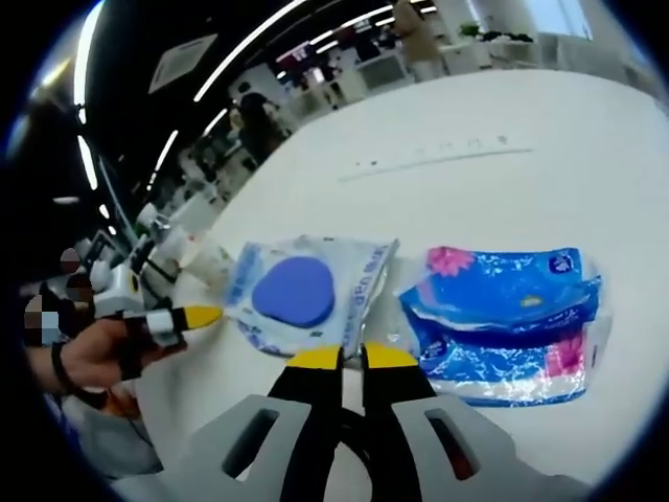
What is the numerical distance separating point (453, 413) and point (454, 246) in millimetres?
142

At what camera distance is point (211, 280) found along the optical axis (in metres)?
0.247

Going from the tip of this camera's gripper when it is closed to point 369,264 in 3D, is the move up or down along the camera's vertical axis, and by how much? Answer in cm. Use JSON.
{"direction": "up", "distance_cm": 4.1}

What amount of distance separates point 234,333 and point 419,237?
0.747 feet

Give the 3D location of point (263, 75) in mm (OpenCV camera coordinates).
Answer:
(-1489, -3189, 3055)

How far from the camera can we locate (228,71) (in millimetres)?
2858

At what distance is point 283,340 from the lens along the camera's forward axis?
184 mm

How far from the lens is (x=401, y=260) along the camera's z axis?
0.184 meters

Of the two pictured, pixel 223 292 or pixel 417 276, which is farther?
pixel 223 292

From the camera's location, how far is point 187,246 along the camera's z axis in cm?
27.2

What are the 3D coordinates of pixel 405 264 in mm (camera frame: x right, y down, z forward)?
(51, 15, 180)

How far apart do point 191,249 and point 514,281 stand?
0.363 m

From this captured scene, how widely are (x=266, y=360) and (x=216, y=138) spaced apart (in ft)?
15.599

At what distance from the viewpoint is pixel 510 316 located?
9.3cm

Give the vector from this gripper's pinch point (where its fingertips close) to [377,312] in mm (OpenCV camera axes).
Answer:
(15, -4, 37)

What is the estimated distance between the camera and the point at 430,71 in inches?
70.33

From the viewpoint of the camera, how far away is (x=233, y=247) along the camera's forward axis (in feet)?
1.252

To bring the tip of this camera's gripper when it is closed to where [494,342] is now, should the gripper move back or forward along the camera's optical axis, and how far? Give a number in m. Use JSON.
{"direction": "back", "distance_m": 0.030}

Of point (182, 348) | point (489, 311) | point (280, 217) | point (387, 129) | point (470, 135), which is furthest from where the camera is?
point (387, 129)

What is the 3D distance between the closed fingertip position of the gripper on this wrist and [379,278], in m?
0.047

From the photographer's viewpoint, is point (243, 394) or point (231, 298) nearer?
point (243, 394)

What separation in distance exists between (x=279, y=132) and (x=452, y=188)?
352.9 cm

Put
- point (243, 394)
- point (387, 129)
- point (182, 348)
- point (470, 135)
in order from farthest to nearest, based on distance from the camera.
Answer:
point (387, 129)
point (470, 135)
point (182, 348)
point (243, 394)

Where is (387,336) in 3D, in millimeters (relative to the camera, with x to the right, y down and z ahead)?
(31, 64, 147)

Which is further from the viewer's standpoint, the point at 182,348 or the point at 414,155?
the point at 414,155

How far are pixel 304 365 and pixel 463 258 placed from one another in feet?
0.436

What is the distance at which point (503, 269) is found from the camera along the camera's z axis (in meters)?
0.130
